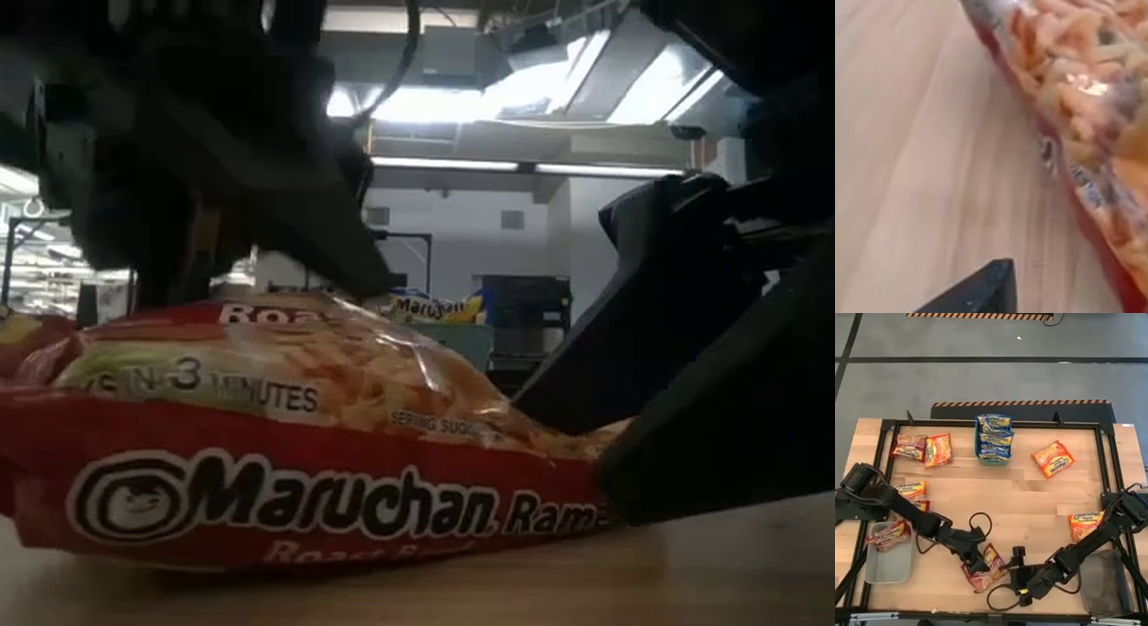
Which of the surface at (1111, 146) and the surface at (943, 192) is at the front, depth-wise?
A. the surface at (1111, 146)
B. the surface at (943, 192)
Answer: A.
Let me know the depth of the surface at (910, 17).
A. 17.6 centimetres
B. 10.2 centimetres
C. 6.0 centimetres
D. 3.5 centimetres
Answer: A.
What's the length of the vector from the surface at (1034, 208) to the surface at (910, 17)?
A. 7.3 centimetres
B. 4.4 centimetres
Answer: A.
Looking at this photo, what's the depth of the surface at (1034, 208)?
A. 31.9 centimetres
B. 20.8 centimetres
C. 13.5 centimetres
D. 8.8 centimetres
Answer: C.
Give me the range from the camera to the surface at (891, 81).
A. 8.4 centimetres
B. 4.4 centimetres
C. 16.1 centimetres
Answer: C.
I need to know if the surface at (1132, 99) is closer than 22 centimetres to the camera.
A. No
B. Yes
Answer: B.
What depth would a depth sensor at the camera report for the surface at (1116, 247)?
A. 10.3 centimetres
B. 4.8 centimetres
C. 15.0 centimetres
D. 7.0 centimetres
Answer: A.
